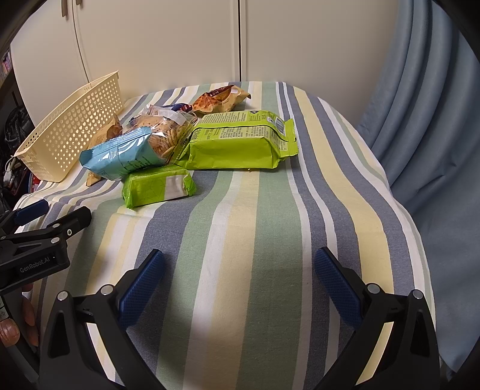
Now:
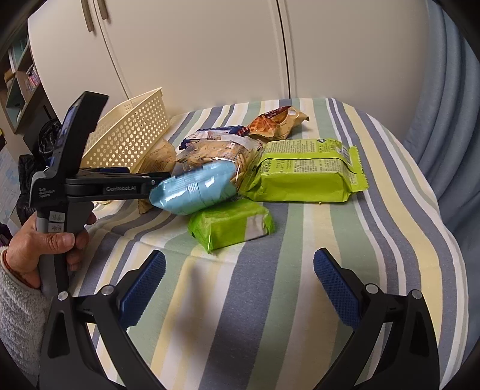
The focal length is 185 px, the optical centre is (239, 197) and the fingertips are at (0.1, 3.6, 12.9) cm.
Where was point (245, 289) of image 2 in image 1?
[157, 240]
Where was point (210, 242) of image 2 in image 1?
[130, 197]
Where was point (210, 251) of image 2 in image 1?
[130, 206]
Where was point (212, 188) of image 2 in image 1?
[128, 151]
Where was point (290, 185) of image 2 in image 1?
[217, 152]
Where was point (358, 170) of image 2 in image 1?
[291, 139]
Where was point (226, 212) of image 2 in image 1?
[149, 173]
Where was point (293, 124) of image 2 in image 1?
[235, 101]
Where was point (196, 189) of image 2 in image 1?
[116, 152]
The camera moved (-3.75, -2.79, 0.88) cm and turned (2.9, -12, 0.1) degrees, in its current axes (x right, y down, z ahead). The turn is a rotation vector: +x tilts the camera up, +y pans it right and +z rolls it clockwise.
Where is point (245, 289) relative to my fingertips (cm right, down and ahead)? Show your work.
Match in image 1: (157, 240)
Lens distortion: too large to triangulate
Depth ≈ 12.1 cm
Right of the camera ≈ 0.4 cm
Down from the camera ≈ 6.6 cm
From the fingertips = (right, down, depth) − fingertips = (0.4, 6.6, 12.1) − (0.1, 3.6, 12.9) = (0.3, 3.0, -0.8) cm
If I closed now, would that point be between the fingertips? no
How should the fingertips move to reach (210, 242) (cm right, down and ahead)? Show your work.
Match in image 1: (130, 197)
Lens distortion: large, but it has little effect on this depth
Corrected for the turn = (130, 197) rotated by (-2.9, 12, -0.1) degrees = (177, 206)
Disparity in y = 206 − 242 = -36 px
Pixels from centre = 206 − 197 = 9 px
Depth = (focal length × move down − pixels from centre × move ahead) / disparity = (185 × (-2.79) − 9 × 0.88) / (-36) = (-516.15 − 7.92) / (-36) = -524.07 / (-36) = 14.6 cm
Right of the camera = (x − centre x) × depth / focal length = (210 − 239) × 14.6 / 185 = -2.3 cm
Down from the camera = (y − centre y) × depth / focal length = (242 − 197) × 14.6 / 185 = 3.6 cm
From the fingertips = (right, down, depth) − fingertips = (-2.3, 3.6, 14.6) − (0.1, 3.6, 12.9) = (-2.4, 0.0, 1.7) cm
If I closed now, would that point be between the fingertips? no
